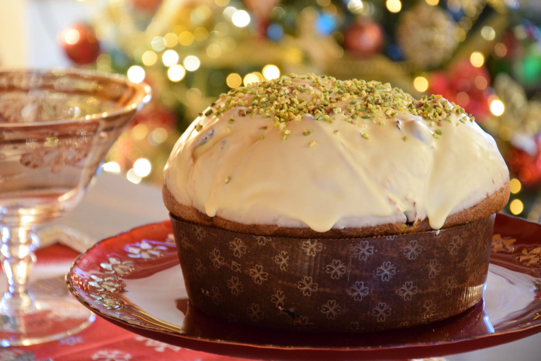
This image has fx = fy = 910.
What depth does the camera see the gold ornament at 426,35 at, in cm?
142.6 cm
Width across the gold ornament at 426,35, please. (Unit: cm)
9.5 cm
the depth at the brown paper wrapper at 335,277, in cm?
54.5 cm
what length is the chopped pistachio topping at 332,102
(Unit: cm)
17.6 cm
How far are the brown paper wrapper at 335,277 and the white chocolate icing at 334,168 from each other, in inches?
2.6 in
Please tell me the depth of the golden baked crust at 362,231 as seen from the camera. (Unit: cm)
54.9 cm
